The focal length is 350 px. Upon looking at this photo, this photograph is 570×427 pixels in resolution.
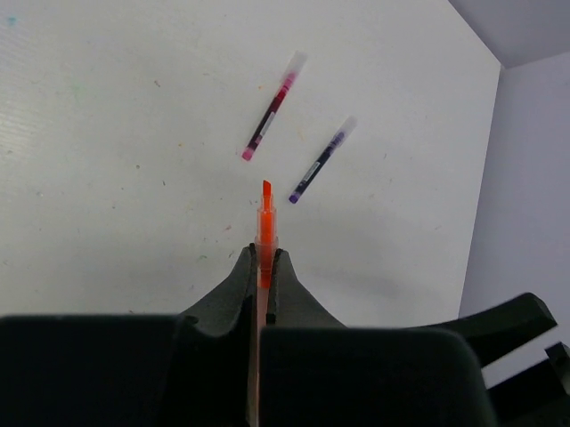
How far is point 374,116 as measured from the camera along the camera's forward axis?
474mm

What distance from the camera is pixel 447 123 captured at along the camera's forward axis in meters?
0.581

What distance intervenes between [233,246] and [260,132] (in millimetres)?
122

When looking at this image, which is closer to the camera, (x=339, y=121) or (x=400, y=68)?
(x=339, y=121)

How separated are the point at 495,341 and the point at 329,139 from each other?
30.1 cm

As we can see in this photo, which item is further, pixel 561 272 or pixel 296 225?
pixel 561 272

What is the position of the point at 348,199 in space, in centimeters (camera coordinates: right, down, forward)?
(8.4, -2.1, 45.3)

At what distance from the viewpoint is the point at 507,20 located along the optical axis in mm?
588

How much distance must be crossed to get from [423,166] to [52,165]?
489 millimetres

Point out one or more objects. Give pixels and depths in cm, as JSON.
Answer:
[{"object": "thin orange highlighter pen", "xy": [266, 213], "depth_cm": 13.9}]

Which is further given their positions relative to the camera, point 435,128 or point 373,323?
point 435,128

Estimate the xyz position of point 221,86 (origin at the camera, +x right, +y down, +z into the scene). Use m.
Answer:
(-0.061, -0.127, 0.341)

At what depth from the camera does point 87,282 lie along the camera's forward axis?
0.283 metres

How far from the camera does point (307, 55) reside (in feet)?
1.316

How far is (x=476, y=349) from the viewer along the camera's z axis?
7.13 inches

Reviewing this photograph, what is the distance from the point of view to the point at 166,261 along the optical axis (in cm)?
32.0

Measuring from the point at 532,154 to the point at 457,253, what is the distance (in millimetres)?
236

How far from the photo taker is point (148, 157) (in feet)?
1.000
